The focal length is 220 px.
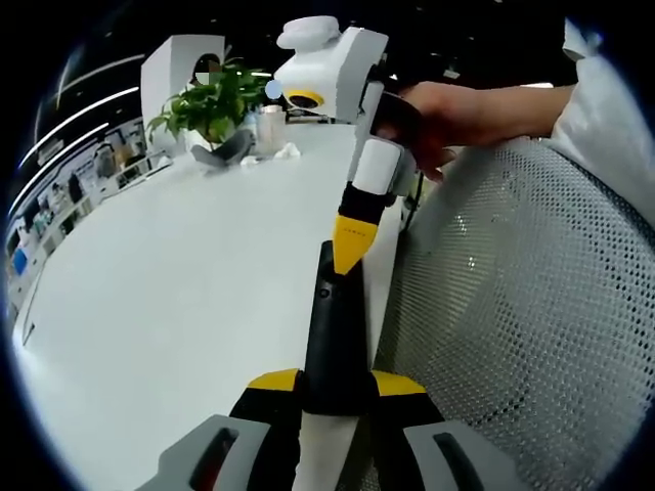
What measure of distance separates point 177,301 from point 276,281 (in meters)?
0.10

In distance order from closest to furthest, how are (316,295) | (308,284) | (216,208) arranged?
(316,295) → (308,284) → (216,208)

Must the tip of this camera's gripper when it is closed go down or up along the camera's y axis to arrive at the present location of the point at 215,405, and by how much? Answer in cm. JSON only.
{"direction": "down", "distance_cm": 4.4}

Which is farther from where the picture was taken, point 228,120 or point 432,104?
point 228,120

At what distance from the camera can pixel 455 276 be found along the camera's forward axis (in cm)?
14.2

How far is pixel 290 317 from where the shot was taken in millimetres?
161

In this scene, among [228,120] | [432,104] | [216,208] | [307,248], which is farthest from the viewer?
[228,120]

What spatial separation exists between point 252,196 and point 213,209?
0.221 feet

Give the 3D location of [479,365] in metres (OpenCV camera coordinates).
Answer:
(0.078, 0.057, 0.091)

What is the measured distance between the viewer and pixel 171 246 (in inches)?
8.89

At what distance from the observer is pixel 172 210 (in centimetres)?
30.6

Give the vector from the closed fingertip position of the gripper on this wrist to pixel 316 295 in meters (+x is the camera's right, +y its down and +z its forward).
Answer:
(-0.013, -0.026, 0.032)

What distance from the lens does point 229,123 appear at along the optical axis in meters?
0.45

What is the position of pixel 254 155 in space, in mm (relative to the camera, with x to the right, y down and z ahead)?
(-229, -291, 509)

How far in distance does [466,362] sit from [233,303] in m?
0.18

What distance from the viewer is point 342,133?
816 mm

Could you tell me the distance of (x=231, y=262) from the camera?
20.5cm

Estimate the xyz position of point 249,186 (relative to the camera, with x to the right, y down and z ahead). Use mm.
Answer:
(-163, -138, 355)

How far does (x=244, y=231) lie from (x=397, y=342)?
21.1 cm

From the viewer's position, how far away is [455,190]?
0.549 feet

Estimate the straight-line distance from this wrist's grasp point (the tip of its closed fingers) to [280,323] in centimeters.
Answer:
5.2

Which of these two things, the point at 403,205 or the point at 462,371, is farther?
the point at 403,205

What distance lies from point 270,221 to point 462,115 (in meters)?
0.24

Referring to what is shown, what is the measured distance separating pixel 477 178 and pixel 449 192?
0.114 feet

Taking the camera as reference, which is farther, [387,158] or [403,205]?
[403,205]

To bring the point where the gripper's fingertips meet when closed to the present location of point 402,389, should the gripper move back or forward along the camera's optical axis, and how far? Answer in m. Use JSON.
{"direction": "back", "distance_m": 0.044}

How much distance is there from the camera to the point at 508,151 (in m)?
0.11
